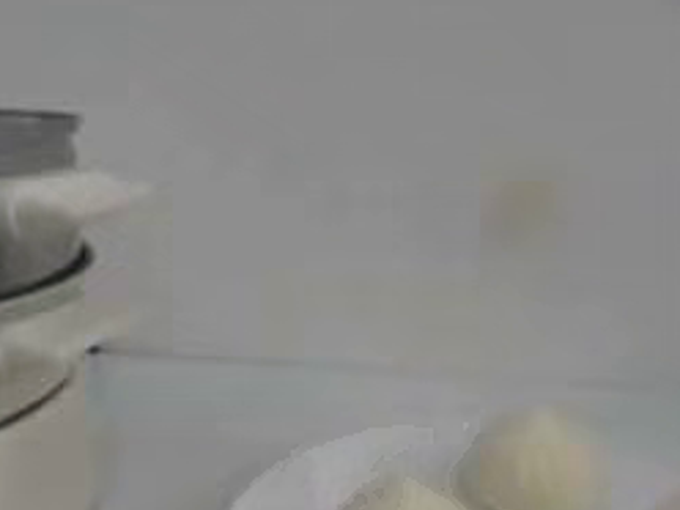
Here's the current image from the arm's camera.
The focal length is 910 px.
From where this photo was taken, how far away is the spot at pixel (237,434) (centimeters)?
62.3 centimeters.
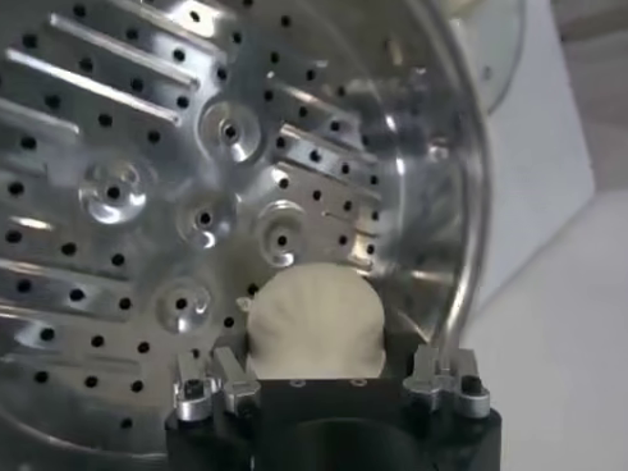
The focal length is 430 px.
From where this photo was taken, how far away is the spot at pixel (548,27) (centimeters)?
56.3 centimeters.
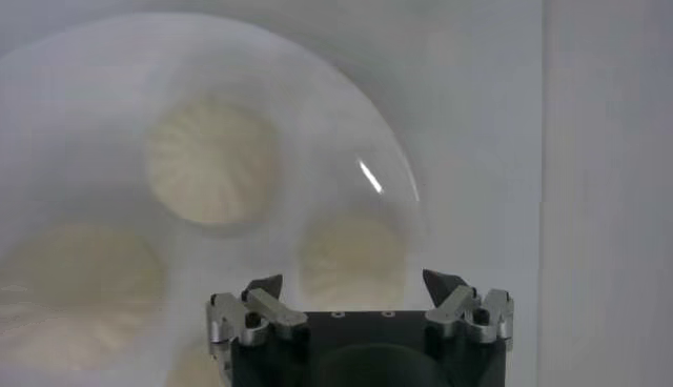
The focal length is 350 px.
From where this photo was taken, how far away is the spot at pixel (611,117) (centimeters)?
39.8 centimeters.
